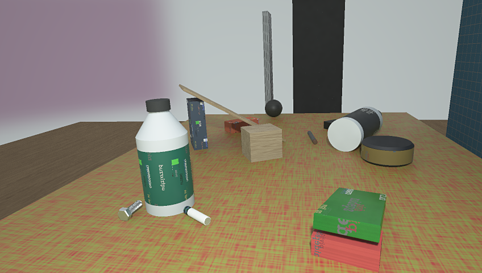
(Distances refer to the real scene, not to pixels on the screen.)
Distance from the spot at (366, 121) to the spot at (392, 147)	11.6 cm
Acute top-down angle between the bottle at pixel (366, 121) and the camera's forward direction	40°
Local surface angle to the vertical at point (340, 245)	1°
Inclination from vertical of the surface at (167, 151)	1°
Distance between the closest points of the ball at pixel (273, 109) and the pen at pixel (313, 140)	20.9 cm
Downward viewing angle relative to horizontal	15°
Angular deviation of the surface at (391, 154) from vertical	0°
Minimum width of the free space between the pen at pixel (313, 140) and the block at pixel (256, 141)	9.6 cm
